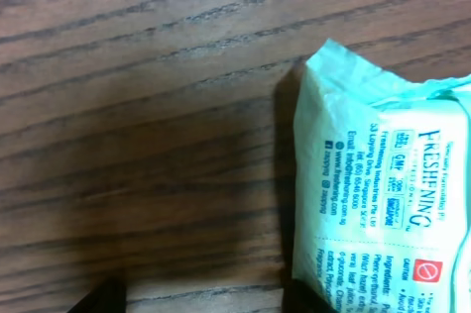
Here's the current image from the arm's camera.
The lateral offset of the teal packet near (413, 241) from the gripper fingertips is 45 mm right.
